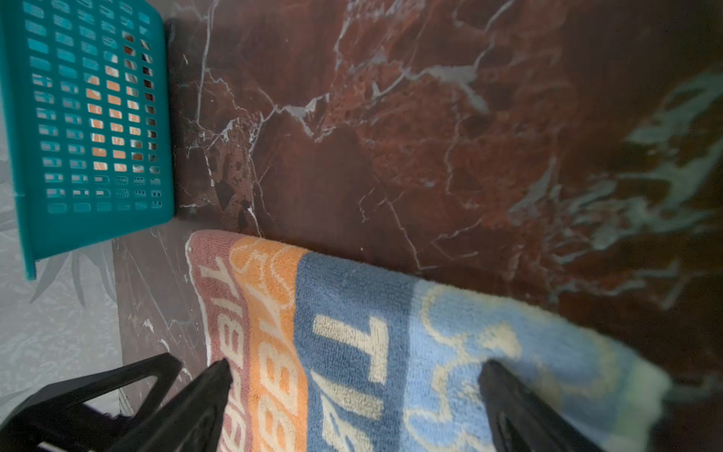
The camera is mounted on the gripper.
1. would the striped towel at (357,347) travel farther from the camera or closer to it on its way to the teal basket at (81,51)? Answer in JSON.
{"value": "farther"}
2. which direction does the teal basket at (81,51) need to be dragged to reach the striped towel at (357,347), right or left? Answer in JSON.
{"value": "right"}
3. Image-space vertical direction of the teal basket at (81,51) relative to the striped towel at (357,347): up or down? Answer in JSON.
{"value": "up"}
